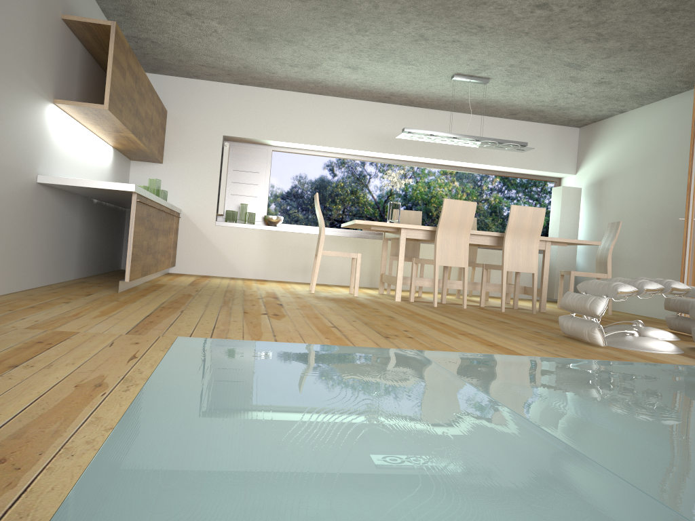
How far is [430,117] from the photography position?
26.5ft

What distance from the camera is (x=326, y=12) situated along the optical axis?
5091mm

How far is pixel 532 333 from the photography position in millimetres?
4050

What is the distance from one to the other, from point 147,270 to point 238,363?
133 inches

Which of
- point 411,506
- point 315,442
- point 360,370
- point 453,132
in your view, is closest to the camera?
point 411,506

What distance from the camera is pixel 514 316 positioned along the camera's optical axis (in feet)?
17.3

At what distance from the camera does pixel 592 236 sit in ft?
25.9

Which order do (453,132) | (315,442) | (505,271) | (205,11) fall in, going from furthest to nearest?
(453,132) → (505,271) → (205,11) → (315,442)

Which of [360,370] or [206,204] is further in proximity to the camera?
[206,204]

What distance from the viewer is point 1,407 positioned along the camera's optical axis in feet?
4.78

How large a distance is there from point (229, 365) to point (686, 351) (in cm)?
302

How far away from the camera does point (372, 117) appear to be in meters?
7.95

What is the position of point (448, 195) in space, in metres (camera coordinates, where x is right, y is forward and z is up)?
(1.45, 8.57, 0.67)

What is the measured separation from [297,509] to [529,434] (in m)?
0.81

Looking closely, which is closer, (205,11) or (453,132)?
(205,11)

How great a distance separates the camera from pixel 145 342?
2.49 m

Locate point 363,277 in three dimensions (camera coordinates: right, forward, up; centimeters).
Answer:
(21, 792, -46)

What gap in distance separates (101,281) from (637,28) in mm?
5009

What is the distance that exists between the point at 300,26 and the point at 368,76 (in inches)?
59.5

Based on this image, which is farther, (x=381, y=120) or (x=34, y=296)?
(x=381, y=120)

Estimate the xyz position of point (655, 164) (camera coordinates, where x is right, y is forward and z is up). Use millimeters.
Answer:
(3486, 6799, 881)

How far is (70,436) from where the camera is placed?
129cm

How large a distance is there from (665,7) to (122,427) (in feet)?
15.5
